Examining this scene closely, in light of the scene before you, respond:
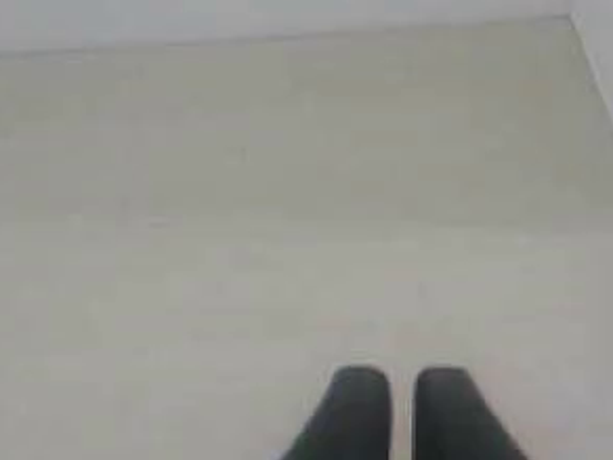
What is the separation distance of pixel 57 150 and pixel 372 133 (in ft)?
0.595

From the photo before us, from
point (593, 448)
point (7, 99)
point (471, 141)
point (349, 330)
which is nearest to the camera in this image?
point (593, 448)

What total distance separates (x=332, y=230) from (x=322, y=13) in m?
0.237

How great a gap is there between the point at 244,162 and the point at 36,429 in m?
0.204

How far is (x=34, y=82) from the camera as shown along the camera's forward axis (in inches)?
27.33

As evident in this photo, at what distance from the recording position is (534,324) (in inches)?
16.85

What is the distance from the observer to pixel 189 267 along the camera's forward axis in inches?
19.53

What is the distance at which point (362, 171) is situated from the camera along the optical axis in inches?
21.57

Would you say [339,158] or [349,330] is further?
[339,158]

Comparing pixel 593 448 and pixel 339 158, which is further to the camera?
pixel 339 158

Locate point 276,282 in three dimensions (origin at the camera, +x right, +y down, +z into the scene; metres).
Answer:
(-0.014, 0.024, 0.476)

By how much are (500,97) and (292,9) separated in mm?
170

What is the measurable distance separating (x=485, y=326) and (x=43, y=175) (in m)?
0.278

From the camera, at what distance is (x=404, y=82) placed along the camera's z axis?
627mm

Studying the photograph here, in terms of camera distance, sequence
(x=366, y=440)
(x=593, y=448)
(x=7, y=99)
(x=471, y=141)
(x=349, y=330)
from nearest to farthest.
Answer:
(x=366, y=440), (x=593, y=448), (x=349, y=330), (x=471, y=141), (x=7, y=99)

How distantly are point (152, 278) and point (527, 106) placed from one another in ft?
0.777

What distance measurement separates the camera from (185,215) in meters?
0.535

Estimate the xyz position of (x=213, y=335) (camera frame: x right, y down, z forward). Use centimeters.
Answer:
(-4.0, 4.5, 45.1)

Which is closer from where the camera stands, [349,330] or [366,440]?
[366,440]

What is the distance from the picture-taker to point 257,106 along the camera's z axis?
0.625 meters

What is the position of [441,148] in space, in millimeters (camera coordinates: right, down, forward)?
(74, -45, 558)

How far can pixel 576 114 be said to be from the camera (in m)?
0.568

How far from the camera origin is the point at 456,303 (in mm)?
445
